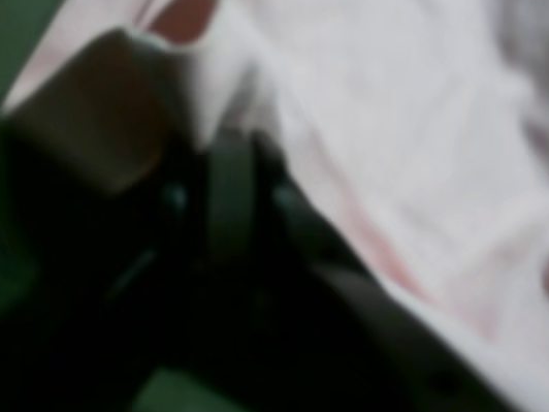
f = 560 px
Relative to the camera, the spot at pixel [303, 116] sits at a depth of 17 centimeters.
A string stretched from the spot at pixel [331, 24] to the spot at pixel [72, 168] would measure 9 centimeters.
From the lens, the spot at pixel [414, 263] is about 18 centimeters away.
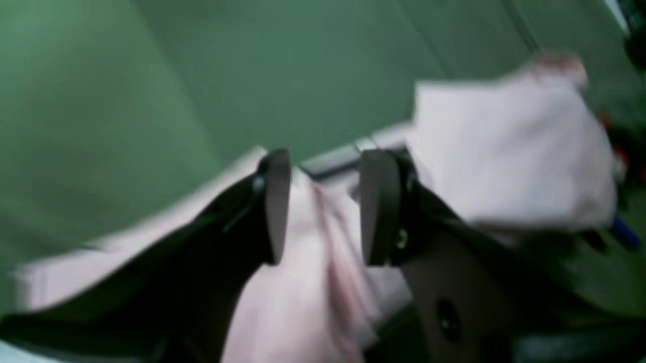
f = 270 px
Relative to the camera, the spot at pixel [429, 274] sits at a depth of 8 centimeters.
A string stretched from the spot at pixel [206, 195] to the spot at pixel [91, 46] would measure 16 centimeters.
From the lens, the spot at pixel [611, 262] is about 25 centimeters away.
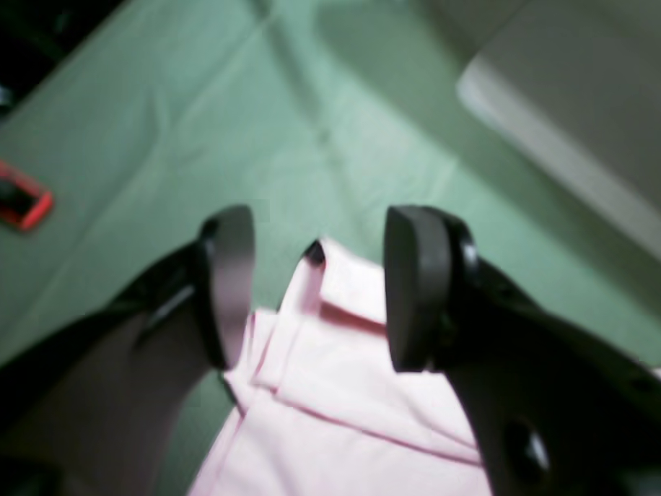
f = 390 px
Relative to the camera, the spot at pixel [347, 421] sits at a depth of 31 centimeters.
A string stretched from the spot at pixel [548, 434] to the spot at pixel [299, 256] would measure 28 centimeters.
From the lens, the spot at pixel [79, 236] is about 28 centimeters away.
